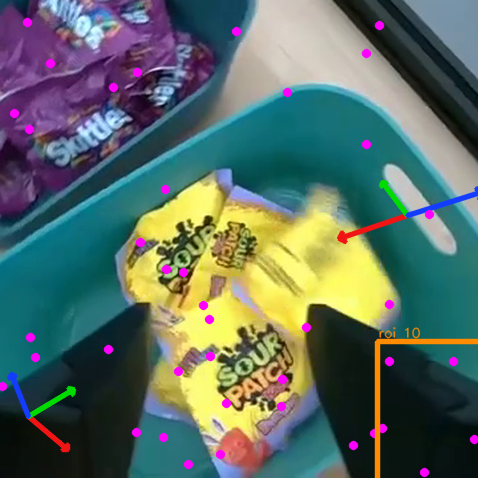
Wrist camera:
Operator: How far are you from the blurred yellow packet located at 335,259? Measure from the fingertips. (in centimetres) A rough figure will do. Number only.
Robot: 11
